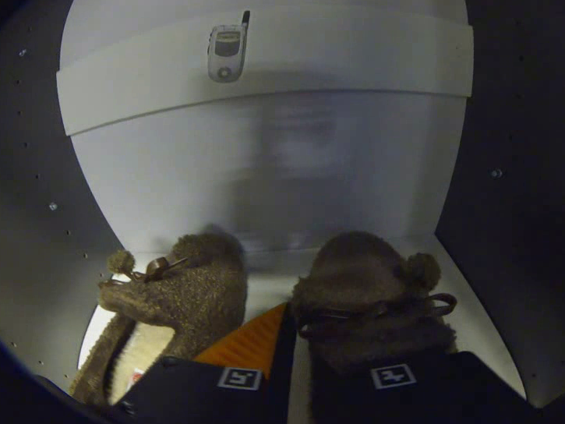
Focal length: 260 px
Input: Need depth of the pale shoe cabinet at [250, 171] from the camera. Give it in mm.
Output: 187
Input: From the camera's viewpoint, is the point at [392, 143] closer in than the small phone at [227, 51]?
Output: no
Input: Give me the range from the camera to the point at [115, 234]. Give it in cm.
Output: 24.0
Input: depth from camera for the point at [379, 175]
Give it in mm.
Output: 186
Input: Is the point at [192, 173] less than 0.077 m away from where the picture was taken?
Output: no
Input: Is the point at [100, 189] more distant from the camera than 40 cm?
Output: no
